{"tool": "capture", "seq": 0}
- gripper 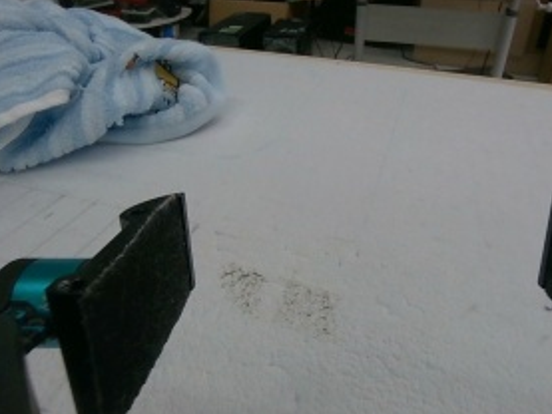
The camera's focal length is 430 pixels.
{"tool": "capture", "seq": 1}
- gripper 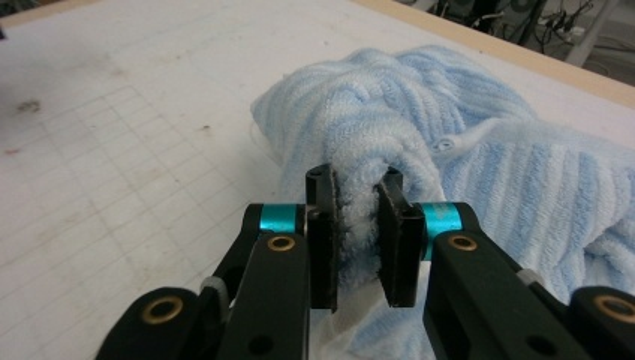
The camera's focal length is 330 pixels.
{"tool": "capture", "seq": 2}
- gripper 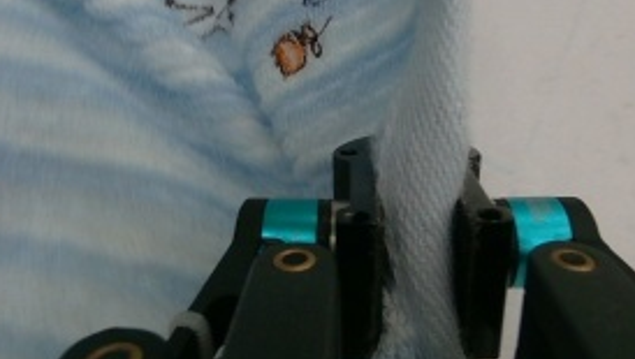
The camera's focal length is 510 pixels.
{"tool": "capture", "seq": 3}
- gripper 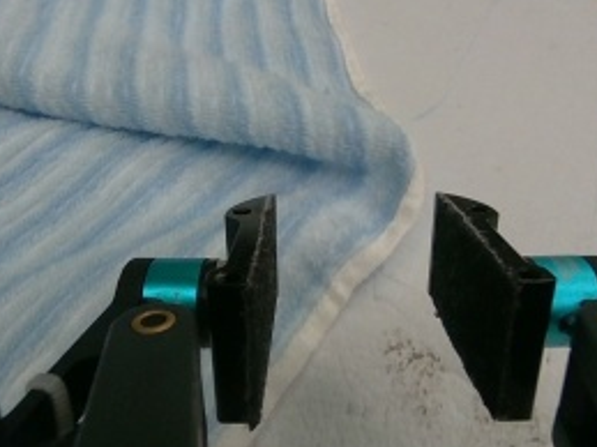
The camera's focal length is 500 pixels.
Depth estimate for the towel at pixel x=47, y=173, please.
182 millimeters
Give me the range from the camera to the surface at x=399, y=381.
142 millimeters
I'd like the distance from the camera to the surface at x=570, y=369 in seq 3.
71 millimeters
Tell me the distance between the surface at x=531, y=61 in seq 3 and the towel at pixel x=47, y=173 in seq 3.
227 millimeters
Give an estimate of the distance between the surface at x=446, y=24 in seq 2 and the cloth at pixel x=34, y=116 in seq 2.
103 millimeters
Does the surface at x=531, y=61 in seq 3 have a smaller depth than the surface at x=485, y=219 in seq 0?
nope
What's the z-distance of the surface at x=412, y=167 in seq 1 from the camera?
107 millimeters
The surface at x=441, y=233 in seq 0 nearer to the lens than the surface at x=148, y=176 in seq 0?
yep
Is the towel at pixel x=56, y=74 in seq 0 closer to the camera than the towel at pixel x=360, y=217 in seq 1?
nope
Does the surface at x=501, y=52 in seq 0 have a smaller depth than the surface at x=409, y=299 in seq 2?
nope
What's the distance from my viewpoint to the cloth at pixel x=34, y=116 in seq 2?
130 millimeters
